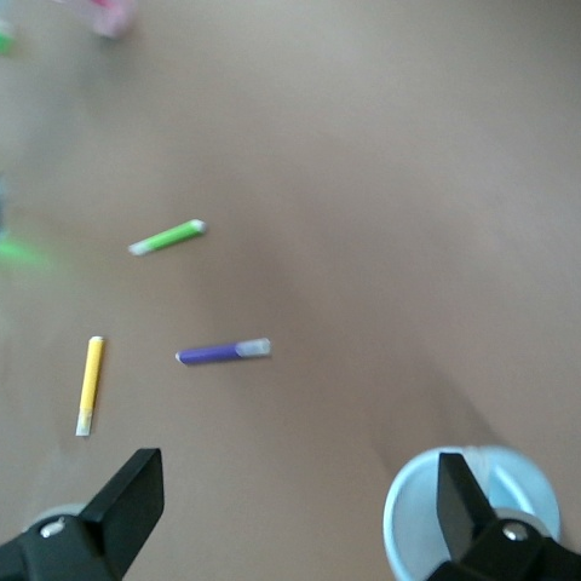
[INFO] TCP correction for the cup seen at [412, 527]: Right by 6.0 cm, down by 10.3 cm.
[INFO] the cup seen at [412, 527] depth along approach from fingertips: 11.8 cm.
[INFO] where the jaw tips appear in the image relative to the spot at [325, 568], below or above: Above.
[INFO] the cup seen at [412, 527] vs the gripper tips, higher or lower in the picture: Lower.
